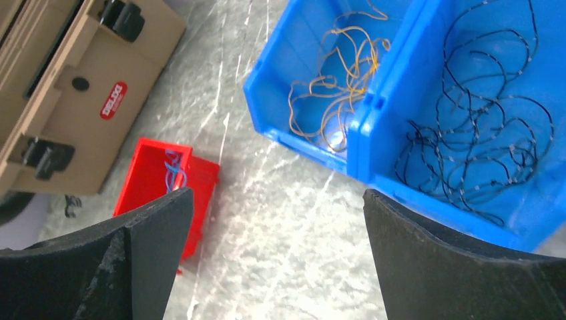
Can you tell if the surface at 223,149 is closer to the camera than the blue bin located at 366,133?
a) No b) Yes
a) No

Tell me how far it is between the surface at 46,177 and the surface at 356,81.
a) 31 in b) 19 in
b) 19 in

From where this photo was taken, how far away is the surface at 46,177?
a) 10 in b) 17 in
b) 17 in

